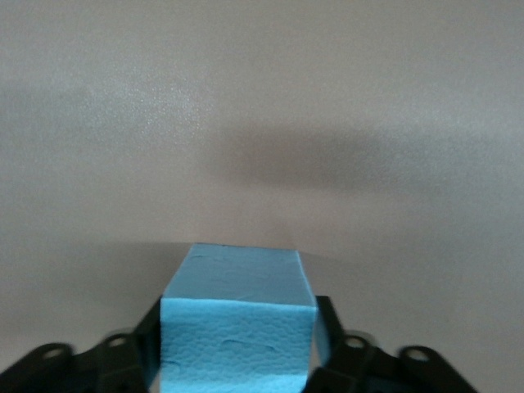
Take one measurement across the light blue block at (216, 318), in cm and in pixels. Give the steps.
Real span ≈ 6.0 cm
Edges: (160, 318), (315, 318)
Span in pixels = 315 − 160 = 155 px
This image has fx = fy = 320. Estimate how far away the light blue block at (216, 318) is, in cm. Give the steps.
Distance = focal length × real span ÷ span in pixels = 320 × 6.0 ÷ 155 = 12.4 cm
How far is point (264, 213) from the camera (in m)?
0.175
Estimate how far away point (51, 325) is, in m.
0.187
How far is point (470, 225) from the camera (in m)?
0.180
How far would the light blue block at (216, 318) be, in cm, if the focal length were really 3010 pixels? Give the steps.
Distance = focal length × real span ÷ span in pixels = 3010 × 6.0 ÷ 155 = 116.5 cm
